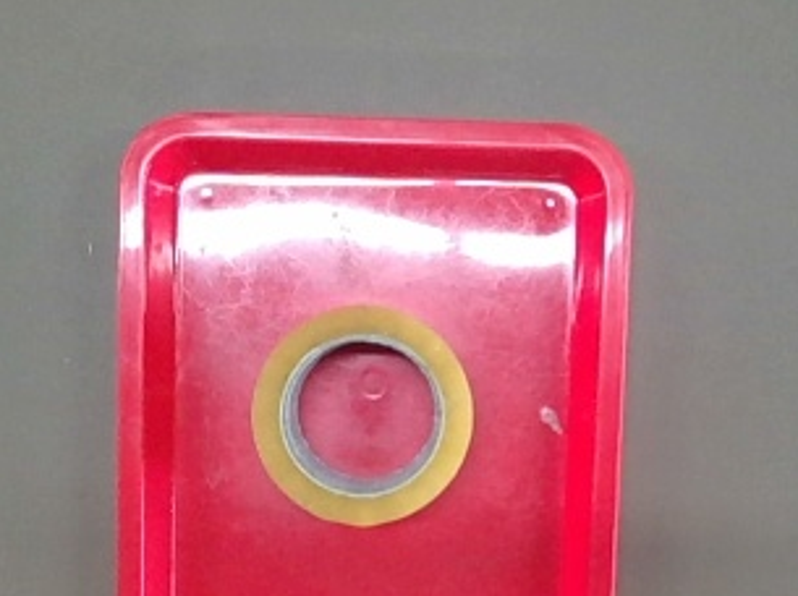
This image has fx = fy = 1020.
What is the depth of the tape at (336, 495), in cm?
51.7
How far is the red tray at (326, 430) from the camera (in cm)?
54.0
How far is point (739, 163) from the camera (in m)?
0.550
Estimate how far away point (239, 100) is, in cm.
54.6
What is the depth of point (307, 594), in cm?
56.8
